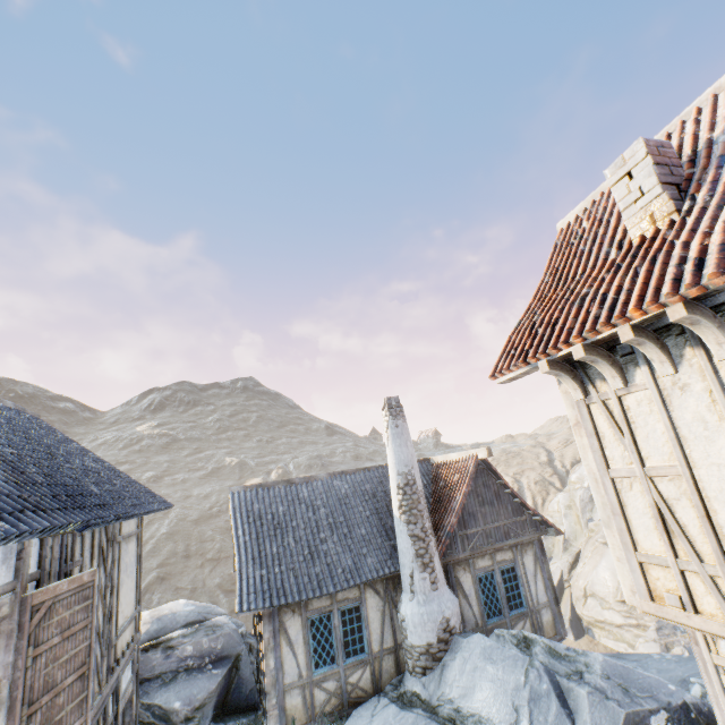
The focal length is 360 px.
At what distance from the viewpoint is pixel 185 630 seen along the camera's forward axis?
10453 millimetres

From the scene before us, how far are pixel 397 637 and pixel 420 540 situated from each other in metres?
2.92

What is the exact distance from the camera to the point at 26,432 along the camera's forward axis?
22.4ft

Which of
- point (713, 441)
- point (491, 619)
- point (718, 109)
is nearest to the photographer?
point (713, 441)

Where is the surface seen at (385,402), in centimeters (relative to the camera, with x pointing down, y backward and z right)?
(132, -1189, 76)

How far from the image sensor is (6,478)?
3576 millimetres

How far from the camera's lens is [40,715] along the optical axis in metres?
3.70

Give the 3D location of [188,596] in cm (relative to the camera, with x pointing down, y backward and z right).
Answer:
(2035, -3153, -1513)

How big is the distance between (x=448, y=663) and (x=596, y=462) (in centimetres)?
776

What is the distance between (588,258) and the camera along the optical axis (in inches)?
209

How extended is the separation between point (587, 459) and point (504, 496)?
840 centimetres

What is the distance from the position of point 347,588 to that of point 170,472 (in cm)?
6255

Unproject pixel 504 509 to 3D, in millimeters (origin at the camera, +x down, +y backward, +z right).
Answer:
(4872, -12039, 4722)

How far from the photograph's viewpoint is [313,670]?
31.1 feet

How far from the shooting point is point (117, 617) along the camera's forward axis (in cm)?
705

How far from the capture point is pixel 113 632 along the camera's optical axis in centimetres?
689

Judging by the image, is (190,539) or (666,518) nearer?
(666,518)

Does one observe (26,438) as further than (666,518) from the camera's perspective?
Yes

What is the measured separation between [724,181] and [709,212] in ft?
1.72

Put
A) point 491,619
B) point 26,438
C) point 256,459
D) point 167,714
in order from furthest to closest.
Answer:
point 256,459 > point 491,619 > point 167,714 > point 26,438

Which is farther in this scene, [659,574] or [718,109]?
[718,109]

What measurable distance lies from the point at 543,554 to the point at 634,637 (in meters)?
21.8

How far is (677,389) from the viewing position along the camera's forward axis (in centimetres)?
360
